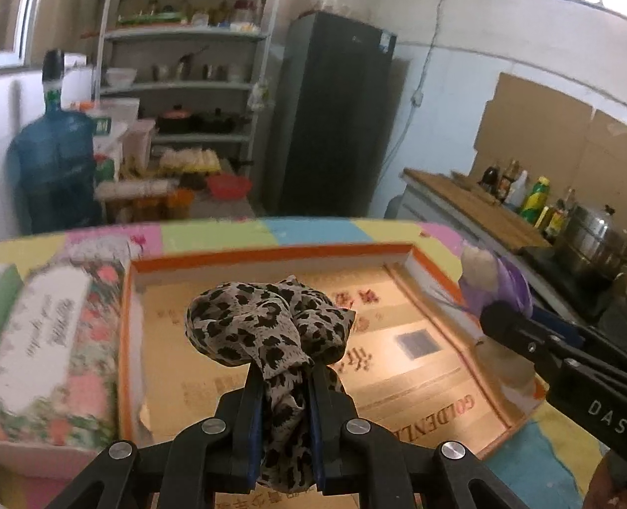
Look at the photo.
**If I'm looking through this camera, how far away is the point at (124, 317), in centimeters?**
Approx. 16.8 centimeters.

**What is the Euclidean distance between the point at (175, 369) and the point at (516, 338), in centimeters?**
Approx. 20.4 centimeters.

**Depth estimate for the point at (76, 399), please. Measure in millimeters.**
Approx. 93 millimeters.

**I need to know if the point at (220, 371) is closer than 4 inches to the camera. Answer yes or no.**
No.

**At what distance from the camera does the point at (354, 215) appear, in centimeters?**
Approx. 225.5 centimeters.

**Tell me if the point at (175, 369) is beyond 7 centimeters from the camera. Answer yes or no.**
Yes.

